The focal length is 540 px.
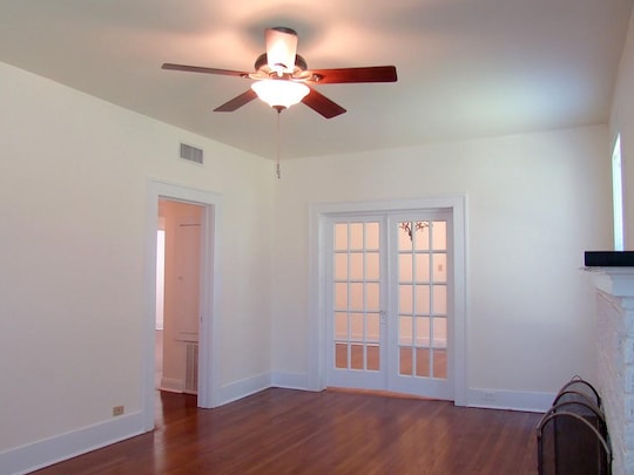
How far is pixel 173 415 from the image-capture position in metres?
5.09

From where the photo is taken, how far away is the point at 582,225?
5.08m

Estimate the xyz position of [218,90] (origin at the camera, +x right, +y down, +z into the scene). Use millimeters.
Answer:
(-729, -1091, 4042)

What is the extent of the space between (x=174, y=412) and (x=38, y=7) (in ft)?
12.3

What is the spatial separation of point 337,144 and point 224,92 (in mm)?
1891

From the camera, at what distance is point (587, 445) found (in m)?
2.34

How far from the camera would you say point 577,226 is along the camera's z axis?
16.7ft

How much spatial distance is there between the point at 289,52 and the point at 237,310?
3.53 m

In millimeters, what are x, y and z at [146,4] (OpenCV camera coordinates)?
(-863, -1180, 2745)

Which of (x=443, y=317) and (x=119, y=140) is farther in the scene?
(x=443, y=317)

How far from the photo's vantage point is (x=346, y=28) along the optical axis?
302cm

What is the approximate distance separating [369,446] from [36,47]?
11.8ft

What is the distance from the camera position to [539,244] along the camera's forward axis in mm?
5223

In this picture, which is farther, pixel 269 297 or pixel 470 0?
pixel 269 297

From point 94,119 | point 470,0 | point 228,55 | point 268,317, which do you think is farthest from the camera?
point 268,317

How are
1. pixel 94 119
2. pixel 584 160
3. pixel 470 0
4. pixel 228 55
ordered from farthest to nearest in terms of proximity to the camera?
pixel 584 160 → pixel 94 119 → pixel 228 55 → pixel 470 0

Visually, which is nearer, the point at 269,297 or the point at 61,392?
the point at 61,392

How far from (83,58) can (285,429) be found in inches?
129

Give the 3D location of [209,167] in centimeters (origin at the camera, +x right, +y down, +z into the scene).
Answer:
(-108, -71, 546)

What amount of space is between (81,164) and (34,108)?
510mm

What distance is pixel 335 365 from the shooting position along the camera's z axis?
20.6ft

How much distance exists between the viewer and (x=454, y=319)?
5.54 metres

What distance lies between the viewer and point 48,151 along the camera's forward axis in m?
3.86
